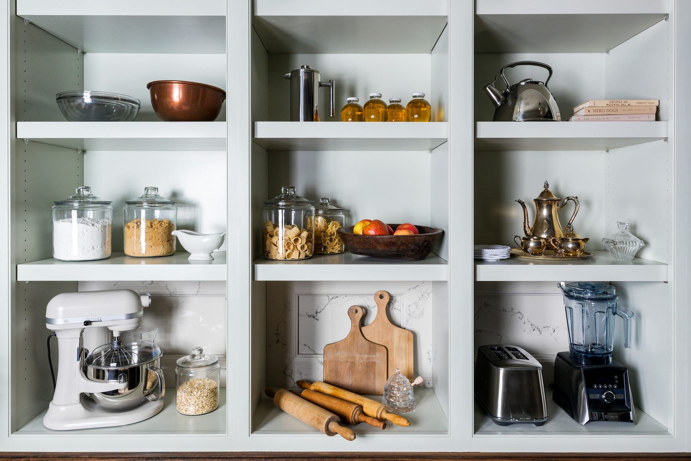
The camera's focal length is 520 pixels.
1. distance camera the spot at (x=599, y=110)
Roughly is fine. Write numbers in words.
one hundred fifty centimetres
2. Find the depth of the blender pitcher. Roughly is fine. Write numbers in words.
one hundred sixty-two centimetres
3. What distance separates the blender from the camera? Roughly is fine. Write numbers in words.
one hundred sixty centimetres
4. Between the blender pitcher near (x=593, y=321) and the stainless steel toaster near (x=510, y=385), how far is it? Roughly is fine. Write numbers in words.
thirty-five centimetres
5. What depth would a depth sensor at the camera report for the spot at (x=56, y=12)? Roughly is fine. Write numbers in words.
one hundred forty-seven centimetres
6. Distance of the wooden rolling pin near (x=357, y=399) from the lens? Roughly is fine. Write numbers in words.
one hundred sixty-three centimetres
